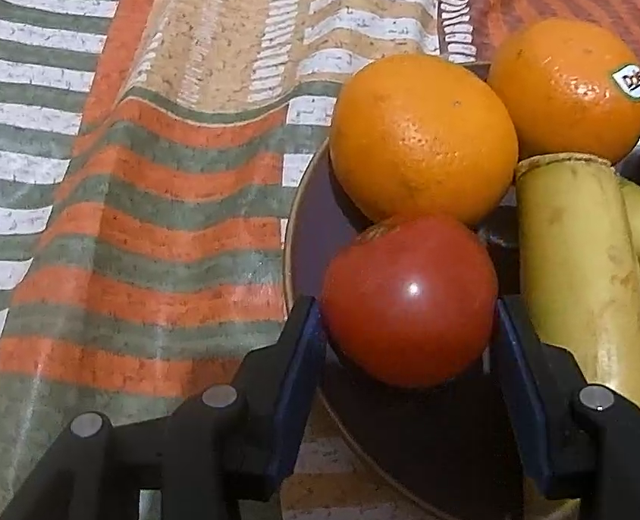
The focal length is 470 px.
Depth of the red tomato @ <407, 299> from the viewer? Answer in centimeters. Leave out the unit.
9.8
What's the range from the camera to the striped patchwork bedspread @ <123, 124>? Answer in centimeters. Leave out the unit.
16.4
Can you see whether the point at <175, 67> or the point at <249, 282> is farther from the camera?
point at <175, 67>
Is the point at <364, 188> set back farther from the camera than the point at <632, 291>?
Yep.
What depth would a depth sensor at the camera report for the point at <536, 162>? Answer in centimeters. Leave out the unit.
12.4
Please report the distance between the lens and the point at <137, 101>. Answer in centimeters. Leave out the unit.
17.0
